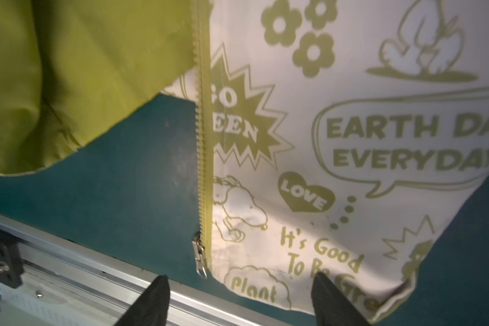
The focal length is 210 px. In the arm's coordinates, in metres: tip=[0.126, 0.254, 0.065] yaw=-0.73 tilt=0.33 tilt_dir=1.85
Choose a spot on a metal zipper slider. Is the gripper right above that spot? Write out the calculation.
Metal zipper slider: at (196, 241)
Spot straight below the gripper: (251, 230)
Gap right in the image ≈ -0.043 m
Gap up in the image ≈ -0.020 m
Image right, in the arm's axes = (cos(yaw), sin(yaw)) = (cos(-0.73), sin(-0.73)) = (0.745, -0.667)
Image up, in the arm's axes = (-sin(yaw), cos(yaw)) = (0.667, 0.745)
Move = gap right × image right + gap up × image up = -0.043 × (0.745, -0.667) + (-0.020) × (0.667, 0.745) = (-0.045, 0.014) m
Target = tip + move = (0.126, 0.254) + (-0.045, 0.014) = (0.081, 0.268) m
Distance to move = √((-0.045)² + 0.014²) = 0.047 m
Lined up (within 0.02 m)? 0.047 ≥ 0.02, so no
